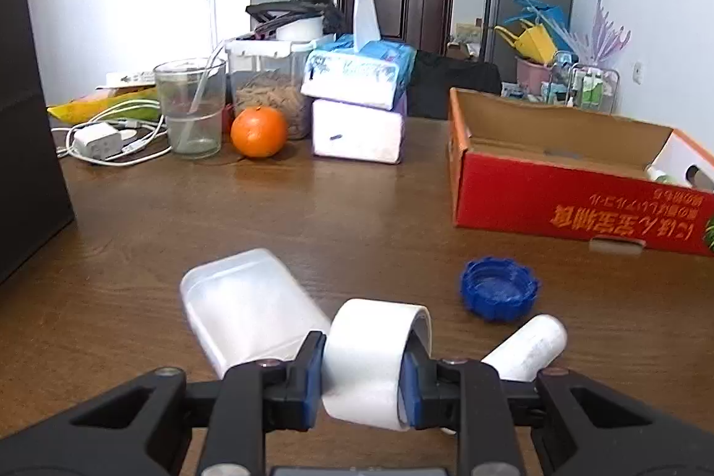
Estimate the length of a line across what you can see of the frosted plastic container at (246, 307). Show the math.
Physical size ~ 6.9 cm
Edge pixels: (192, 329), (306, 293)
Size in the image = sqrt((306 - 192)**2 + (329 - 293)**2) = 120 px
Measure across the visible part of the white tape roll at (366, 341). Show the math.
Physical size ~ 3.8 cm
Edge pixels: (363, 424), (386, 302)
Size in the image = sqrt((386 - 363)**2 + (424 - 302)**2) = 124 px
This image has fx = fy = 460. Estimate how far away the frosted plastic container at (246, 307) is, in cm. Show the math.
Distance from the camera = focal length * physical size / size in the image = 460 * 6.9 / 120 = 26.4 cm
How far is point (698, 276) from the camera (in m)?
0.35
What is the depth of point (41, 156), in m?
0.33
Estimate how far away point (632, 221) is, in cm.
37.5
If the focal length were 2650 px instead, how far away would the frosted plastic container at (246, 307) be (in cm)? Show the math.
Distance from the camera = focal length * physical size / size in the image = 2650 * 6.9 / 120 = 152.4 cm
